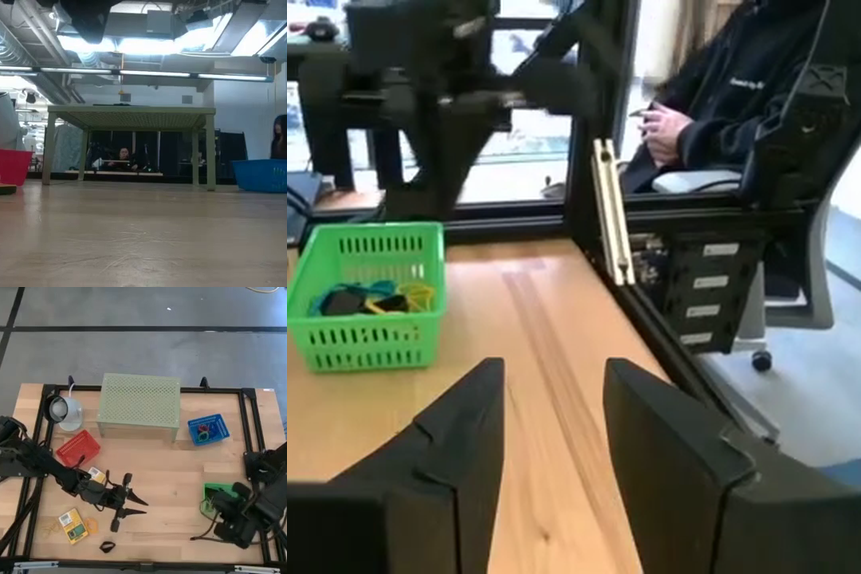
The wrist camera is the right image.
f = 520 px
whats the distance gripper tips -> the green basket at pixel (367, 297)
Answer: 12.7 in.
